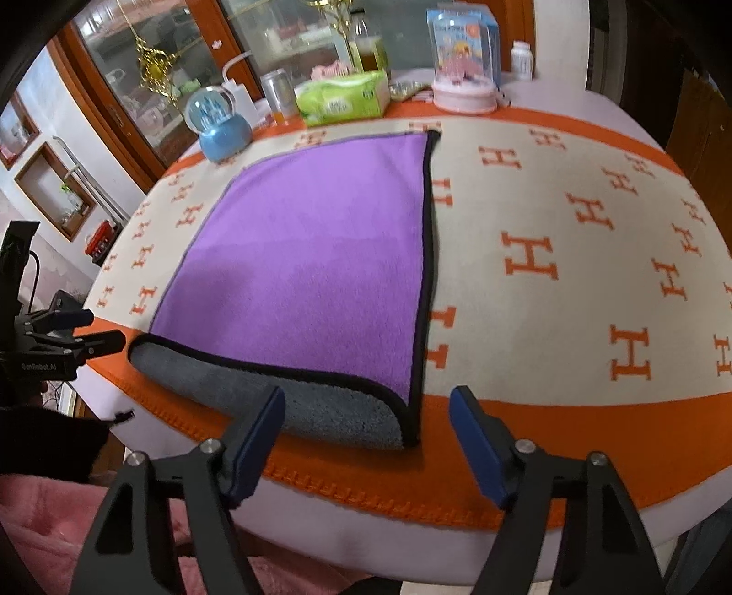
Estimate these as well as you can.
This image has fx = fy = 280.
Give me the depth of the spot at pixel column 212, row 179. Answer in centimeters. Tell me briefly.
The spot at pixel column 212, row 179 sits about 39.2 cm away.

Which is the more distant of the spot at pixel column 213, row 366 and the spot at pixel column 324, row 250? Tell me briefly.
The spot at pixel column 324, row 250 is the farther one.

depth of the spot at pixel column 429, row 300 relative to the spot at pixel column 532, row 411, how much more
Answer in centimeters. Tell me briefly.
About 4.8 cm further away.

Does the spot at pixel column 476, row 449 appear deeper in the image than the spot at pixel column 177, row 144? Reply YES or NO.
NO

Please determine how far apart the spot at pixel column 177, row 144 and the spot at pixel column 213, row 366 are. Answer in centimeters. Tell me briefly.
Best guess: 141.6 cm.

